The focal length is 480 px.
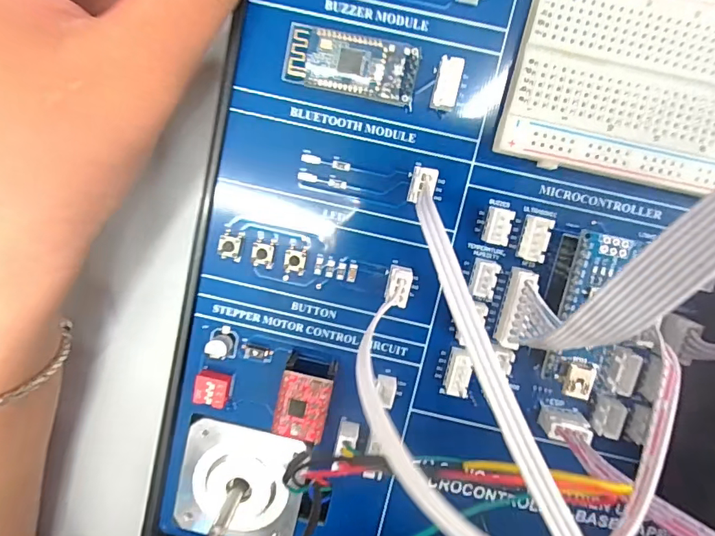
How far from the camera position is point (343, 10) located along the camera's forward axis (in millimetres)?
138

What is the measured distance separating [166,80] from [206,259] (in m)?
0.055

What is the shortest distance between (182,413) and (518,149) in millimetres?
134

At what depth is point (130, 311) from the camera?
0.646ft

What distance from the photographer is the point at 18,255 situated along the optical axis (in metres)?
0.118

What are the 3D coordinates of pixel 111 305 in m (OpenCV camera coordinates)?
(-0.100, 0.015, 0.196)

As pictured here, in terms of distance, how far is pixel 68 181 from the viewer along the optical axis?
4.53 inches

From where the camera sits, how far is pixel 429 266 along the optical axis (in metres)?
0.150

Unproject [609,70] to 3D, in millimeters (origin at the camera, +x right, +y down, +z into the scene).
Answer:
(68, -53, 129)

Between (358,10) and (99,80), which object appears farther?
(358,10)

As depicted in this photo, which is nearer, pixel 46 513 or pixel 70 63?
pixel 70 63

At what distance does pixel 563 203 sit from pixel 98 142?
4.98 inches

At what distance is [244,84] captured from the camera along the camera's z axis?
14.3 cm

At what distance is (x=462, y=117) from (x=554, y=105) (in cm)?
2.5

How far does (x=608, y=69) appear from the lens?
129 mm

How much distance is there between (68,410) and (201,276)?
10.3 cm

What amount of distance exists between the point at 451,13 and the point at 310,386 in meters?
0.116

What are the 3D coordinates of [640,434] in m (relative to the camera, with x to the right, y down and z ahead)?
(0.087, 0.051, 0.147)

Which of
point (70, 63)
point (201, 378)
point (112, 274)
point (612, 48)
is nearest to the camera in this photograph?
point (70, 63)

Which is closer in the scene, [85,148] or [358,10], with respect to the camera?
[85,148]

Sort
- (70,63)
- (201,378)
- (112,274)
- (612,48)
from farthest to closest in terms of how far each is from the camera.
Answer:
1. (112,274)
2. (201,378)
3. (612,48)
4. (70,63)

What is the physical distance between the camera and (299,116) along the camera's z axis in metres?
0.144

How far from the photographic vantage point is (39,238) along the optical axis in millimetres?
118
